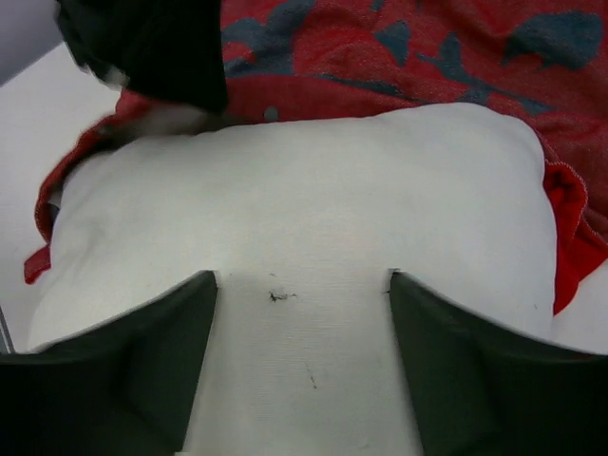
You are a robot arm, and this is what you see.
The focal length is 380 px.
Is the white pillow located at (304, 199) or is the surface at (425, 432) the farther one from the camera?

white pillow located at (304, 199)

For the log: distance between the white pillow located at (304, 199) and the surface at (308, 256), in m? Number only.

0.024

Distance of the surface at (351, 307) from the lens, in m? Number only.

0.139

